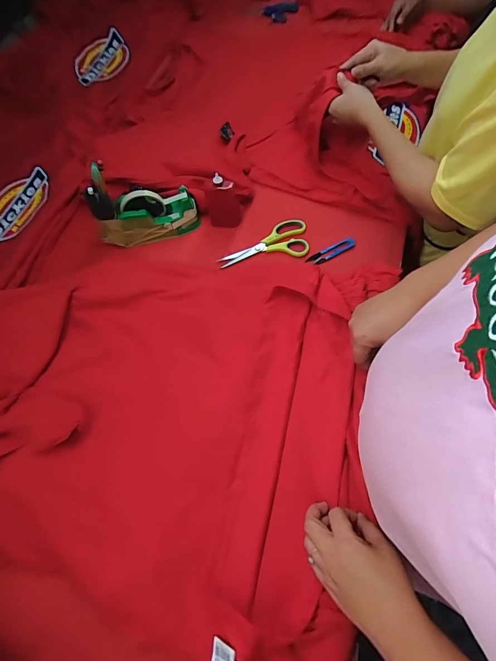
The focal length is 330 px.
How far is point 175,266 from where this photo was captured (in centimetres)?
62.7

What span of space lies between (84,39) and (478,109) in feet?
3.68

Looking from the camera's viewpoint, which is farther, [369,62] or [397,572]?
[369,62]

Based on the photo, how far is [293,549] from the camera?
440mm

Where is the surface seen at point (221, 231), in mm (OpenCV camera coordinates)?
(-54, -202, 674)

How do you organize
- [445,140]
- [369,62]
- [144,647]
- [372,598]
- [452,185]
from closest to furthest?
[372,598] < [144,647] < [452,185] < [445,140] < [369,62]

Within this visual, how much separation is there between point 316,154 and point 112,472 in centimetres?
70.7

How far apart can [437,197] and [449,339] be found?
0.37m

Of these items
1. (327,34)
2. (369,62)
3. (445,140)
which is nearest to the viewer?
(445,140)

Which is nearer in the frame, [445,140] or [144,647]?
[144,647]

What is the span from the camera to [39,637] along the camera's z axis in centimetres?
43.2

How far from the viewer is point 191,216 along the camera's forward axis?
649 mm

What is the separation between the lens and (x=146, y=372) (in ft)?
1.80

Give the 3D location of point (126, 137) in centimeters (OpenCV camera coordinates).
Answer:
(-27.3, -43.3, 74.0)

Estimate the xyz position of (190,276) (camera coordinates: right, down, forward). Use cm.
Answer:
(-10.3, -9.6, 59.0)

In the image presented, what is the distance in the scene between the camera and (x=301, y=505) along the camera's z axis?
464mm

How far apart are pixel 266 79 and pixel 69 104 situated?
1.916 feet

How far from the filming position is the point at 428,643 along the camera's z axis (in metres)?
0.30

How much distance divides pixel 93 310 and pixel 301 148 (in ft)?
1.84

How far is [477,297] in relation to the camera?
8.68 inches

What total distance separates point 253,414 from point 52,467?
304 millimetres

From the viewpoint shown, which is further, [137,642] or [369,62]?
[369,62]

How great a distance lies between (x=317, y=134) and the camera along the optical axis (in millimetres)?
660
